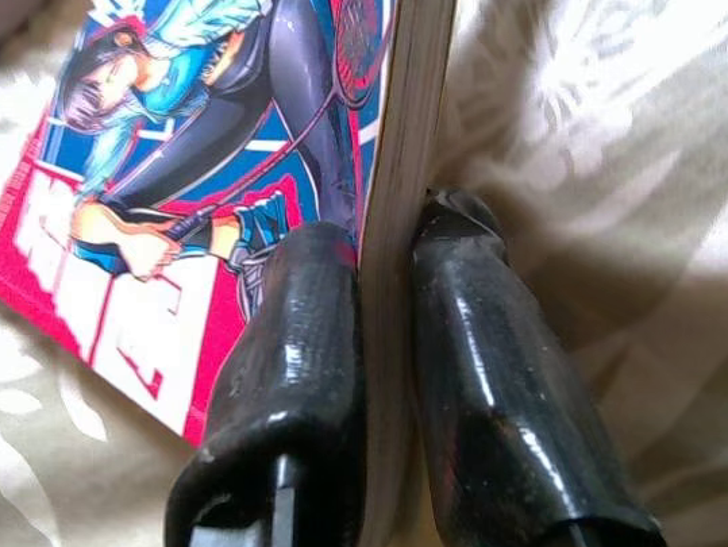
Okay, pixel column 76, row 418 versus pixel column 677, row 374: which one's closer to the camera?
Comparing pixel column 76, row 418 and pixel column 677, row 374, the smaller distance from the camera belongs to pixel column 677, row 374.

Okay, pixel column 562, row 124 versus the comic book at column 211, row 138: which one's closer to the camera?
Comparing pixel column 562, row 124 and the comic book at column 211, row 138, the smaller distance from the camera belongs to pixel column 562, row 124.

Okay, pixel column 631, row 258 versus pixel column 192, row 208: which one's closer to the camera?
Comparing pixel column 631, row 258 and pixel column 192, row 208, the smaller distance from the camera belongs to pixel column 631, row 258.

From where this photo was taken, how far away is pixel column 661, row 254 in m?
The scene depth at pixel column 661, row 254 is 0.095 metres.

